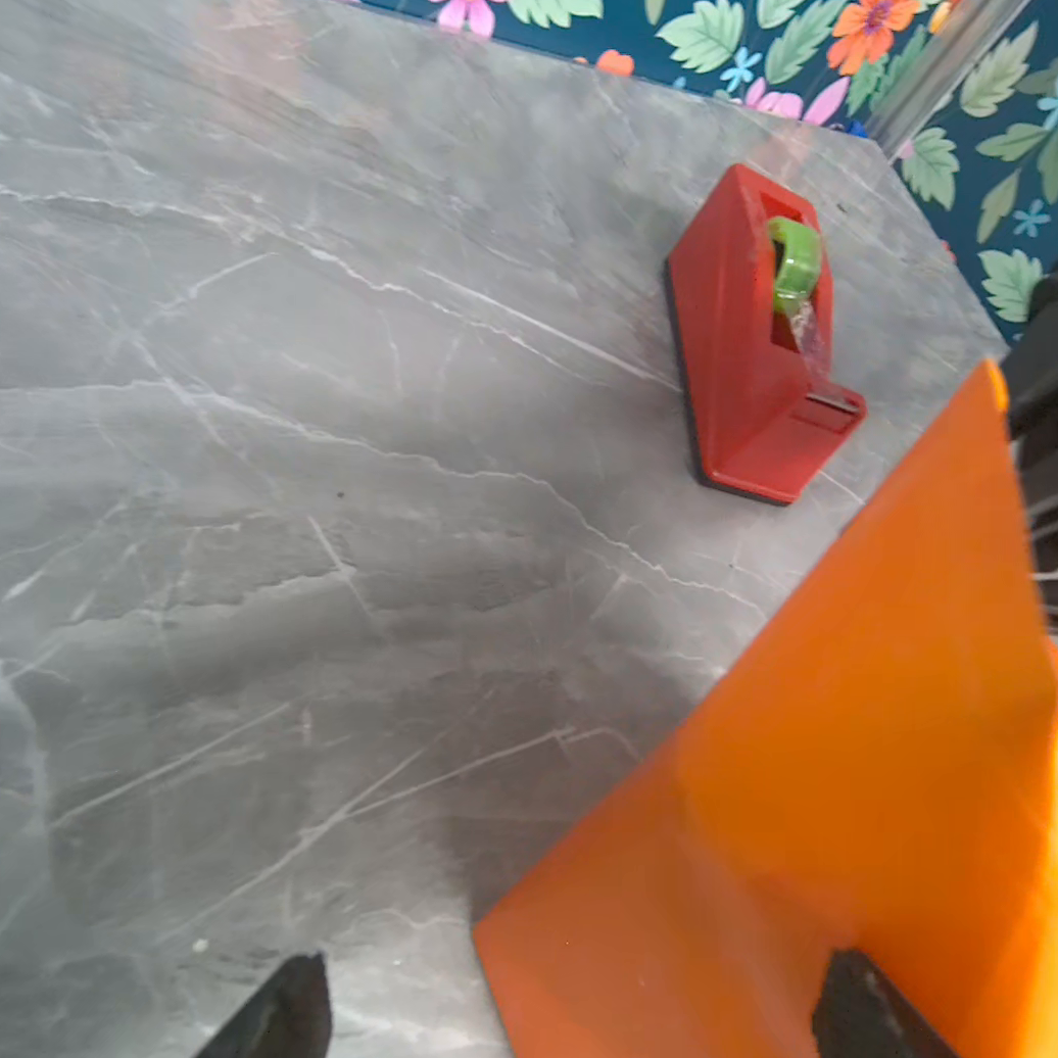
- the red tape dispenser width, estimated: 8.0 cm
